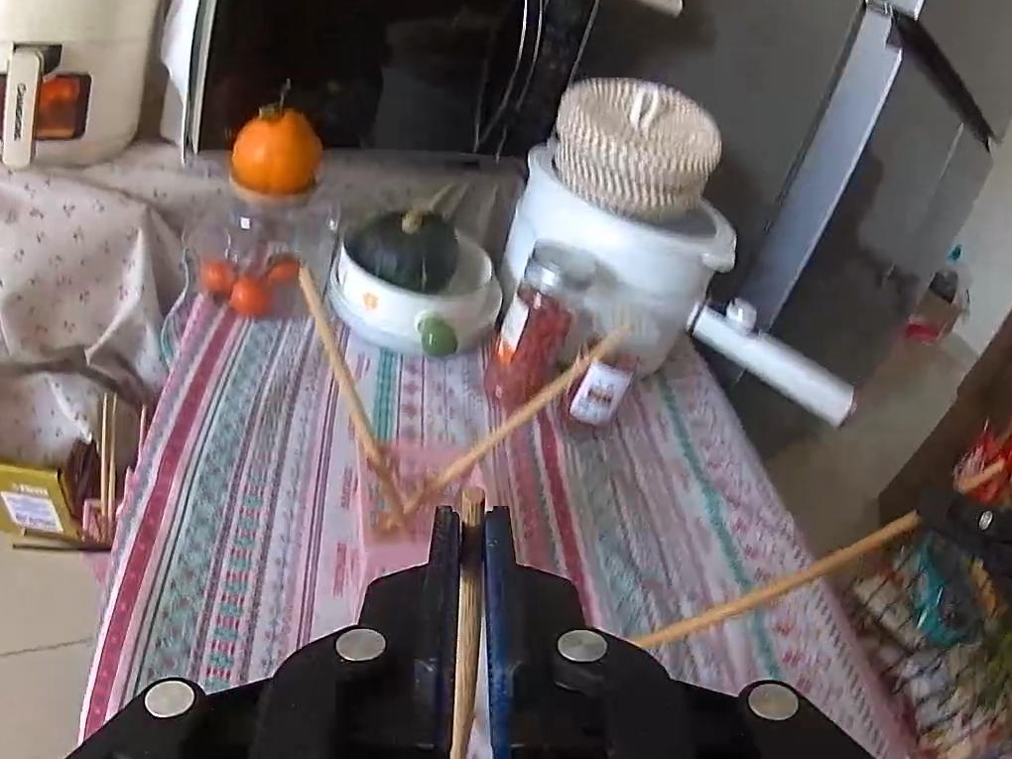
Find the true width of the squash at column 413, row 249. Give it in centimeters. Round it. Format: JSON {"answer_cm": 11}
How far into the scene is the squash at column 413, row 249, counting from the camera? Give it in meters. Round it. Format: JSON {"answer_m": 0.58}
